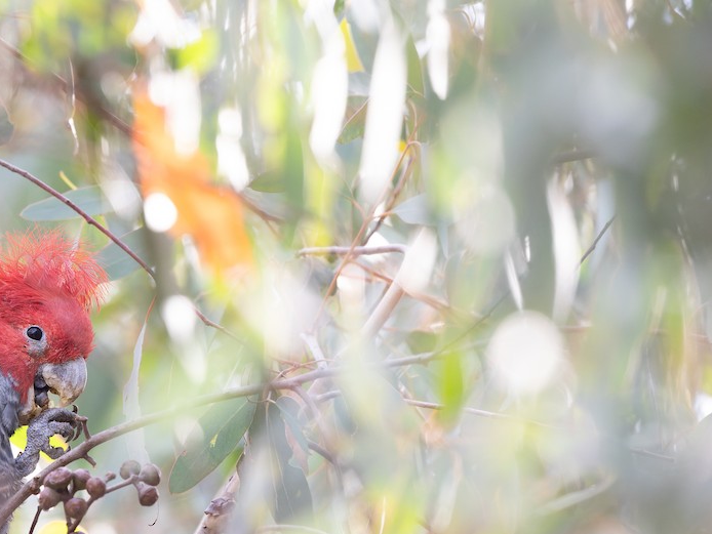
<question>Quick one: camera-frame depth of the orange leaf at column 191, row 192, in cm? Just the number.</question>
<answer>66.9</answer>
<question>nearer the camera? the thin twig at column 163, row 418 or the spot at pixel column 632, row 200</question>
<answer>spot at pixel column 632, row 200</answer>
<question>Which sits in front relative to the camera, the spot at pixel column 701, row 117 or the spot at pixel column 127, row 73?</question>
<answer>spot at pixel column 701, row 117</answer>
